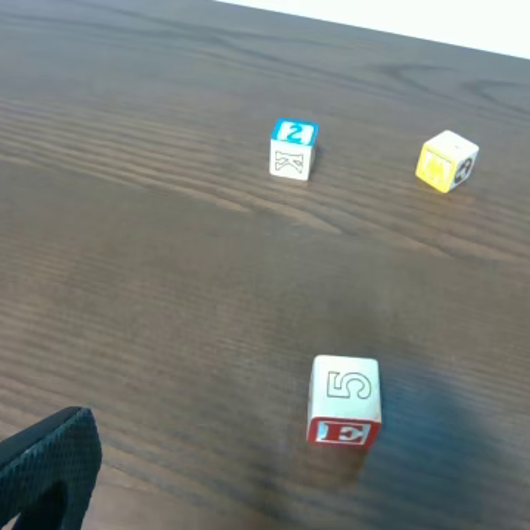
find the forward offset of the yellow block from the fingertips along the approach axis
275 millimeters
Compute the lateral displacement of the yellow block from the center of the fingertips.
Right by 90 millimeters
